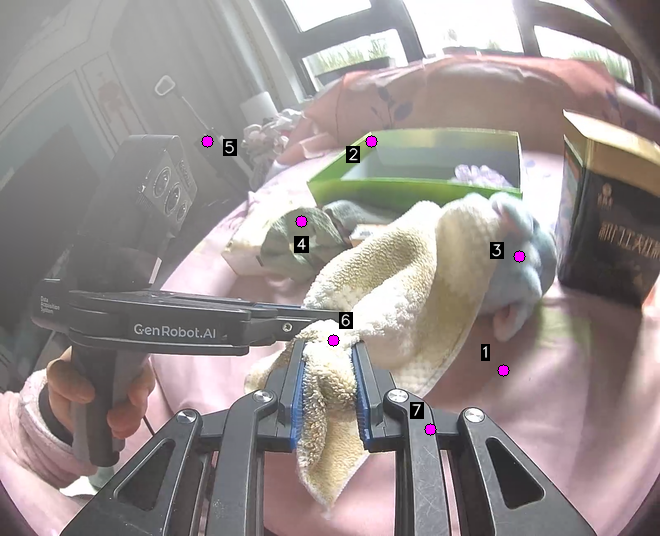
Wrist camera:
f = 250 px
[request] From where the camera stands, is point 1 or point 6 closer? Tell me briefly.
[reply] Closer: point 6
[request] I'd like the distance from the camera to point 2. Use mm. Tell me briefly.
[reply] It's 420 millimeters away.
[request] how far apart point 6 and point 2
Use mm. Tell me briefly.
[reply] They're about 429 millimeters apart.
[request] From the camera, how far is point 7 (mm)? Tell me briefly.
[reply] I'd estimate 60 millimeters.
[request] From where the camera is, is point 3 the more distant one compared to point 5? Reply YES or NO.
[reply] NO
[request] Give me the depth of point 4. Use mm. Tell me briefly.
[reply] Around 267 millimeters.
